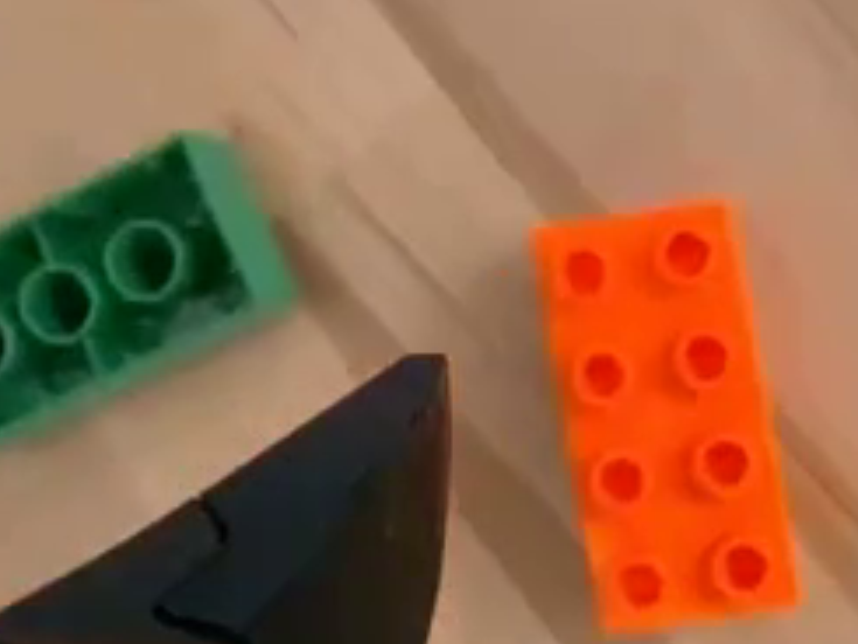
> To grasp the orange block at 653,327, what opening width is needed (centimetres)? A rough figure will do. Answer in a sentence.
A gripper closing on the orange block at 653,327 needs an opening of about 3 centimetres.
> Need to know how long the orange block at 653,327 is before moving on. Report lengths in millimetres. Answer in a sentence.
The physical length of the orange block at 653,327 comes to roughly 63 millimetres.
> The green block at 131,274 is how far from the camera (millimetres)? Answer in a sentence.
The estimated depth of the green block at 131,274 from the camera is 187 millimetres.
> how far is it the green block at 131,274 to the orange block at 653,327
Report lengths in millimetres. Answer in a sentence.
The orange block at 653,327 lies at a distance from the green block at 131,274 of about 87 millimetres.
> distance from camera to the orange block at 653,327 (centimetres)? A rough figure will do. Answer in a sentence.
The depth of the orange block at 653,327 is 18 centimetres.
